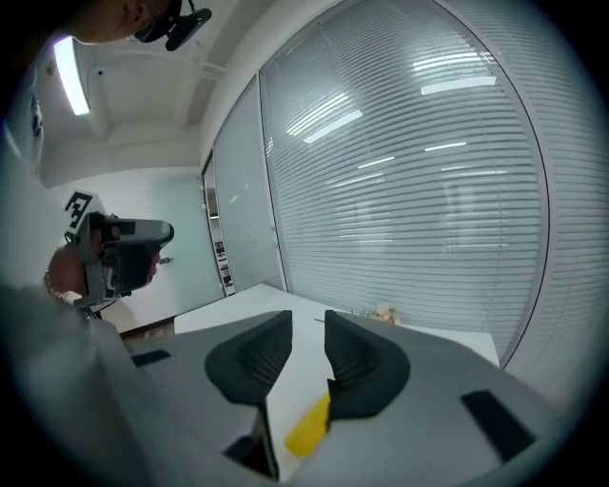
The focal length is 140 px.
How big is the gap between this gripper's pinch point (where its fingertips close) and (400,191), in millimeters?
447

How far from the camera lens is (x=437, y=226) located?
325 millimetres

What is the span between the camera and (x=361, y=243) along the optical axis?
1.640ft

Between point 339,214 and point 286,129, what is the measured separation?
521mm

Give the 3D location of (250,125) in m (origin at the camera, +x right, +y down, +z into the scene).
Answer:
(-0.390, -0.822, 0.809)

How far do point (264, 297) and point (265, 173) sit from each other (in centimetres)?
71.4

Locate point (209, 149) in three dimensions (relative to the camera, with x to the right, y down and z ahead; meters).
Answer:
(-1.272, -1.216, 1.494)

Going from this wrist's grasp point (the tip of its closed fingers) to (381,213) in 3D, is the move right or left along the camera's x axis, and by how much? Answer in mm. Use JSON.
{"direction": "right", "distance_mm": 250}

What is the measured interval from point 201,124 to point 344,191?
311.9 centimetres

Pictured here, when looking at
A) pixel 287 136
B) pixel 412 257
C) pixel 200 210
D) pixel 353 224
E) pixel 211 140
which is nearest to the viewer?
pixel 412 257

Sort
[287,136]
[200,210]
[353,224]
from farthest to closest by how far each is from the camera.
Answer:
[200,210], [287,136], [353,224]

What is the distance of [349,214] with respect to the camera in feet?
1.660

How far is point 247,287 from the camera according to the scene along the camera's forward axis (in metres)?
1.287

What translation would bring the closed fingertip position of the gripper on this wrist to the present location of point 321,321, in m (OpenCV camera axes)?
(0.064, 0.255, 0.402)

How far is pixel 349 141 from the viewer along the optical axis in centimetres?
44.1

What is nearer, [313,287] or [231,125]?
[313,287]

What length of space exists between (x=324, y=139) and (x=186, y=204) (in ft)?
8.076

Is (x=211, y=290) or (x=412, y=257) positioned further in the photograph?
(x=211, y=290)

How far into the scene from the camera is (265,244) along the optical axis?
0.906m

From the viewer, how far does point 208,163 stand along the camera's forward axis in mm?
1782

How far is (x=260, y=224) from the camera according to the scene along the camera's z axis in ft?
2.975

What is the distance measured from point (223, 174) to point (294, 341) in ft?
5.009

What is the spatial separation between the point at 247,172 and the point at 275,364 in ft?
3.556

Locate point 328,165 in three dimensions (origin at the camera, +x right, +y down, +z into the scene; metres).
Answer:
(0.087, -0.300, 0.518)

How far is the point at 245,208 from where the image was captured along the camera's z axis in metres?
1.011

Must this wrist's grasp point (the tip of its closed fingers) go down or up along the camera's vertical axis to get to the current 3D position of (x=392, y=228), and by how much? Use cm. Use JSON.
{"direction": "up", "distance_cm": 9.5}

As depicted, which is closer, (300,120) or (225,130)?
(300,120)
